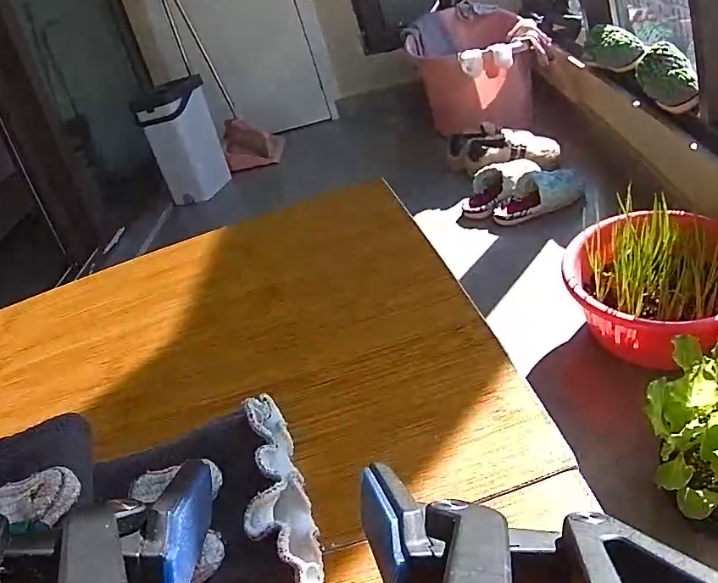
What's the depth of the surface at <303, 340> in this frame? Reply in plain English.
11.2 in.
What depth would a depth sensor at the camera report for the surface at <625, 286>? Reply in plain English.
It's 38.5 in away.
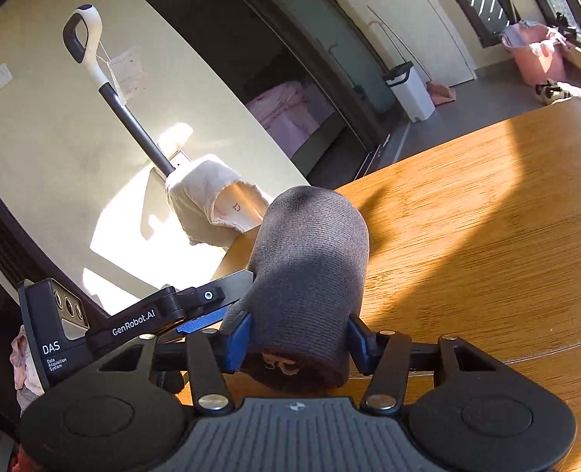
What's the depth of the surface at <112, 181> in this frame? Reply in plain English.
24.8 in.
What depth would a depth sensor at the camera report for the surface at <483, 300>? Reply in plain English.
It's 5.7 in away.
